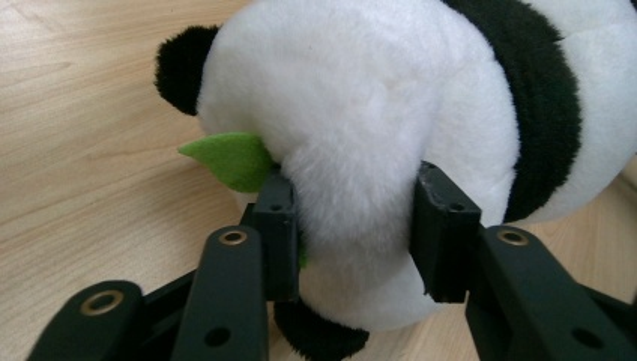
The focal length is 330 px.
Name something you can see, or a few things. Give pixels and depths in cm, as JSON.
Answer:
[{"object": "green felt leaf", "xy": [229, 158], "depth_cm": 10.6}, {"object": "panda", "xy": [361, 97], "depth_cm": 8.8}]

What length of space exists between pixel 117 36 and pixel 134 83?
39 millimetres

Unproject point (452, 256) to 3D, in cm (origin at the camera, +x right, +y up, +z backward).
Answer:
(3.1, -1.8, -7.5)

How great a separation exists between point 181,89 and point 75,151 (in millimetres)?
62

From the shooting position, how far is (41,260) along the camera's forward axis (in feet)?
0.40

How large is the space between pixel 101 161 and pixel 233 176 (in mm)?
79

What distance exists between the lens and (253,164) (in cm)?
10.8

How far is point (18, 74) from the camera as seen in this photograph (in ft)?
0.52

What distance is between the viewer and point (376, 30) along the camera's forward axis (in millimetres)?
95

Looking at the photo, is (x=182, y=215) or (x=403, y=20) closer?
(x=403, y=20)

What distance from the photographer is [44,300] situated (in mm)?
116

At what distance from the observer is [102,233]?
134 millimetres

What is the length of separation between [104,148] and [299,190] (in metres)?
0.12

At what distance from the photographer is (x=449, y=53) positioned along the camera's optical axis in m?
0.11

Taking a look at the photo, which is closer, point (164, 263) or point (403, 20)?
point (403, 20)

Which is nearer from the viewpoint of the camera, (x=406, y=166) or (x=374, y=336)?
(x=406, y=166)

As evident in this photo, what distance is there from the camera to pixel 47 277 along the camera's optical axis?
120 millimetres

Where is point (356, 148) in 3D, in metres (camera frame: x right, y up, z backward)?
(0.010, 0.009, -0.087)
